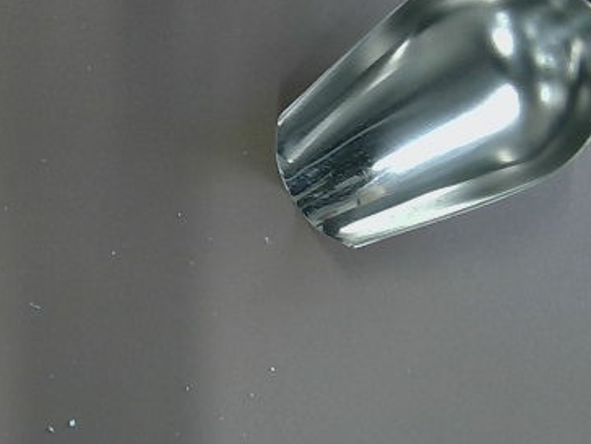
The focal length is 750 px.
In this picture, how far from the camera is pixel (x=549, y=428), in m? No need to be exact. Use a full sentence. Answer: Relative to the camera, pixel (x=549, y=428) sits at a depth of 0.36 meters.
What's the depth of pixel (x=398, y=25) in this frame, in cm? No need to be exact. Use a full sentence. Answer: In camera coordinates, pixel (x=398, y=25) has a depth of 34 centimeters.
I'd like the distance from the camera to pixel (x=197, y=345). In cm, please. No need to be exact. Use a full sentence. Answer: Pixel (x=197, y=345) is at a depth of 36 centimeters.
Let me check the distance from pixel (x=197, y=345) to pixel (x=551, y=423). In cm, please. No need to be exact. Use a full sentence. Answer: The straight-line distance between pixel (x=197, y=345) and pixel (x=551, y=423) is 17 centimeters.
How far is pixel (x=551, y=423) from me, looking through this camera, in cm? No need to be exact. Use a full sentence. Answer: From the lens, pixel (x=551, y=423) is about 36 centimeters away.
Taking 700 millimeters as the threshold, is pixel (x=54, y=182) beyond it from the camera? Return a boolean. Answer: False
